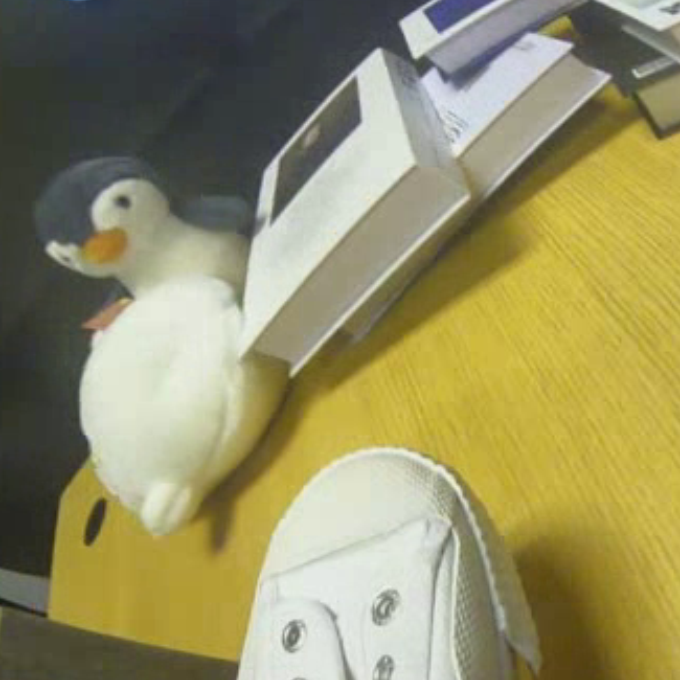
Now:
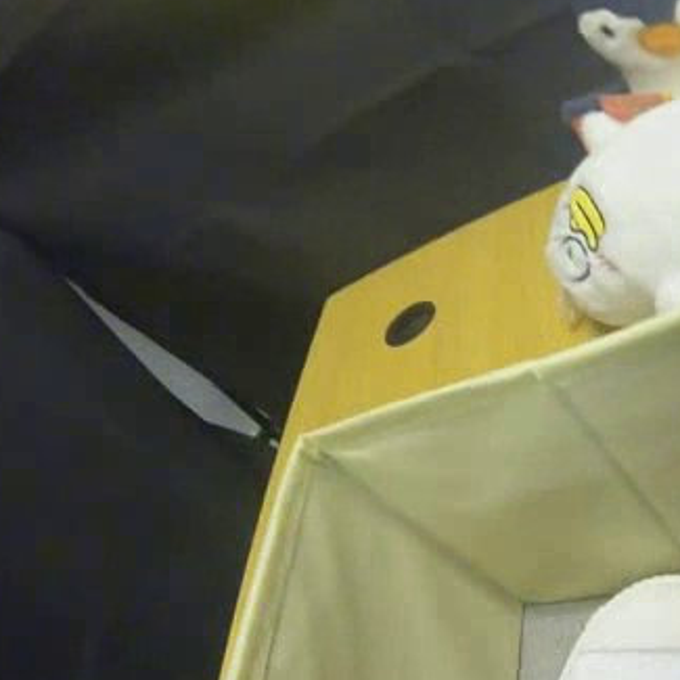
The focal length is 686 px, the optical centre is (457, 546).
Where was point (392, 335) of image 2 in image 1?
[87, 534]
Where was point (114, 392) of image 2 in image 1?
out of view
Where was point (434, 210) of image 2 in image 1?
hidden
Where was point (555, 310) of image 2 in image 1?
hidden
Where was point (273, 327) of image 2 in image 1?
[40, 521]
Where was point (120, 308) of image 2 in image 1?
out of view
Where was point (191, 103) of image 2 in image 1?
out of view
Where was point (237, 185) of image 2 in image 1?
out of view
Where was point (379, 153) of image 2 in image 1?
[38, 365]
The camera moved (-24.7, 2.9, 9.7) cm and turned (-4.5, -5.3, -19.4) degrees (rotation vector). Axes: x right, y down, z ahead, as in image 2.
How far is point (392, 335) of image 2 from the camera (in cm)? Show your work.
Same point in image 1: (87, 534)
Lens distortion: too large to triangulate
Depth by eye ≈ 62.0 cm
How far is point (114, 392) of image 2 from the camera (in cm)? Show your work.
Same point in image 1: out of view, so can't triangulate
Depth by eye ≈ 79.3 cm
